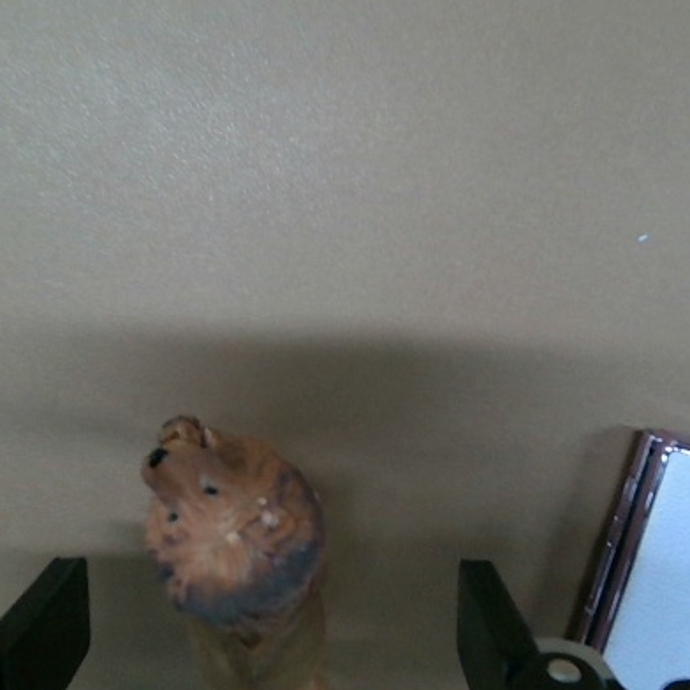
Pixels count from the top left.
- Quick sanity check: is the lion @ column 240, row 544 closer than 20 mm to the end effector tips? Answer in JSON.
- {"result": false}
